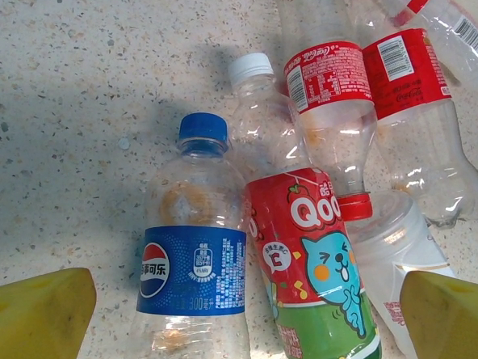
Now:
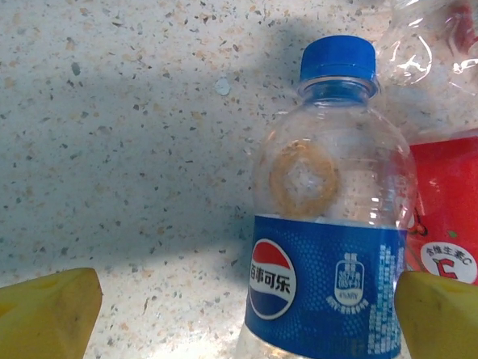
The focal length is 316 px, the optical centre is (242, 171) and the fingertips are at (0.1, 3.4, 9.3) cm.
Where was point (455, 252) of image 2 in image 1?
[279, 247]
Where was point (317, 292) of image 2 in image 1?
[182, 270]
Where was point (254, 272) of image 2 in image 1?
[143, 269]
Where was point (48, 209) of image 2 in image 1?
out of view
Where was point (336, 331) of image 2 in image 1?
[194, 294]
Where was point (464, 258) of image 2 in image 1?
[283, 250]
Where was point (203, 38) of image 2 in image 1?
[110, 109]
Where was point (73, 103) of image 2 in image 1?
[0, 152]
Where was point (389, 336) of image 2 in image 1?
[231, 298]
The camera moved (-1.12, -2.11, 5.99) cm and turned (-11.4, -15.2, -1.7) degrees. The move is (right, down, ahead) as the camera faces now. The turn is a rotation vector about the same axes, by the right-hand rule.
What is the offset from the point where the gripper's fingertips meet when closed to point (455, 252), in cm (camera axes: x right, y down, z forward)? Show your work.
Same point in image 1: (279, 247)
Lens distortion: small
Corrected for the turn = (279, 247) rotated by (11.4, 15.2, 1.7) degrees = (365, 188)
Disparity in x = 365 - 455 = -90 px
Pixels from centre = 365 - 242 = 123 px
Depth = (focal length * move right - pixels from centre * move ahead) / disparity = (316 * (-1.12) - 123 * 5.99) / (-90) = (-353.92 - 736.77) / (-90) = -1090.69 / (-90) = 12.1 cm
Right of the camera = (x - centre x) * depth / focal length = (455 - 242) * 12.1 / 316 = 8.2 cm
Down from the camera = (y - centre y) * depth / focal length = (252 - 171) * 12.1 / 316 = 3.1 cm
Offset = (right, down, depth) - fingertips = (8.2, 3.1, 12.1) - (0.1, 3.4, 9.3) = (8.1, -0.3, 2.8) cm
Is that point where the fingertips would close? no
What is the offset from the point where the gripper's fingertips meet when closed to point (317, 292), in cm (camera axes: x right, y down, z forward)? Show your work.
Same point in image 1: (182, 270)
Lens distortion: small
Corrected for the turn = (182, 270) rotated by (11.4, 15.2, 1.7) degrees = (266, 202)
Disparity in y = 202 - 292 = -90 px
Pixels from centre = 202 - 171 = 31 px
Depth = (focal length * move down - pixels from centre * move ahead) / disparity = (316 * (-2.11) - 31 * 5.99) / (-90) = (-666.76 - 185.69) / (-90) = -852.45 / (-90) = 9.5 cm
Right of the camera = (x - centre x) * depth / focal length = (317 - 242) * 9.5 / 316 = 2.3 cm
Down from the camera = (y - centre y) * depth / focal length = (292 - 171) * 9.5 / 316 = 3.6 cm
Offset = (right, down, depth) - fingertips = (2.3, 3.6, 9.5) - (0.1, 3.4, 9.3) = (2.2, 0.2, 0.2) cm
Is that point where the fingertips would close? maybe
